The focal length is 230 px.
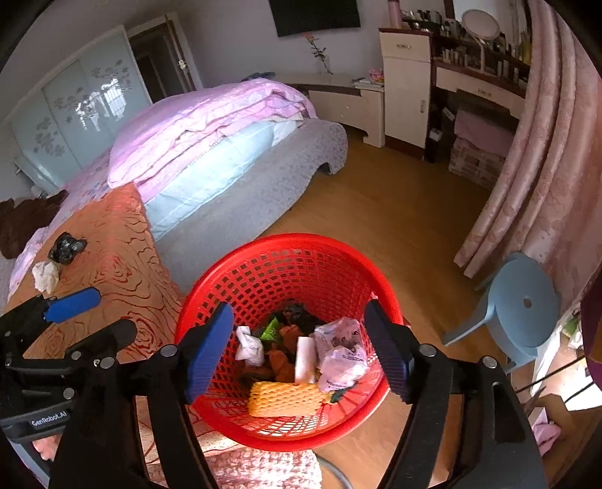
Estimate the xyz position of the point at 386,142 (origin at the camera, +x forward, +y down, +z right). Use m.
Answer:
(1.312, -0.679, 0.565)

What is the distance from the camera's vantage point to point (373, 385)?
0.502ft

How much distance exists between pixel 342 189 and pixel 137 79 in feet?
11.586

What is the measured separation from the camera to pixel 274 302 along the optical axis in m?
0.306

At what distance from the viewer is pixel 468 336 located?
22.25 inches

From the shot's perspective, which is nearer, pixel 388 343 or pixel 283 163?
pixel 388 343

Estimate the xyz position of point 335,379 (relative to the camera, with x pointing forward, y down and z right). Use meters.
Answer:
(0.199, 0.129, 0.035)

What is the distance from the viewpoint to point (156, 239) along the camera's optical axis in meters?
0.759

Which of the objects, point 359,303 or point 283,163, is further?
point 283,163

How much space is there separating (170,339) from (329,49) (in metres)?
2.085

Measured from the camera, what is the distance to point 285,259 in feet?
0.847

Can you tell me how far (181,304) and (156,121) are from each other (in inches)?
35.35

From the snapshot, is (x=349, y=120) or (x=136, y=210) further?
(x=349, y=120)

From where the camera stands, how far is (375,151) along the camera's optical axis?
1312mm

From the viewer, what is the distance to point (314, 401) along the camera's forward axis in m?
0.202

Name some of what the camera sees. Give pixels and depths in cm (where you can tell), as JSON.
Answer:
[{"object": "printed plastic bag", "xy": [341, 356], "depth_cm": 20.4}, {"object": "crumpled white tissue", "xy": [249, 345], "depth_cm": 26.9}, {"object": "yellow foam net sleeve", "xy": [286, 398]}, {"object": "red mesh basket", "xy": [286, 339]}]

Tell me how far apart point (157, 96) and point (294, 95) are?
349.8cm

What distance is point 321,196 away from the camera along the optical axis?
3.635 ft
